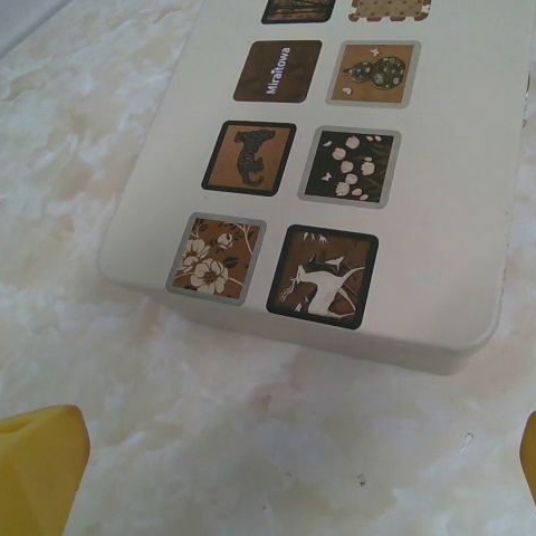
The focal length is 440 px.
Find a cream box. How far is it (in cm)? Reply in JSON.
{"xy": [441, 223], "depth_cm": 17.2}
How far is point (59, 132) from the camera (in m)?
0.375
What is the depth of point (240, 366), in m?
0.260
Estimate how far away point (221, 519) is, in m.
0.233
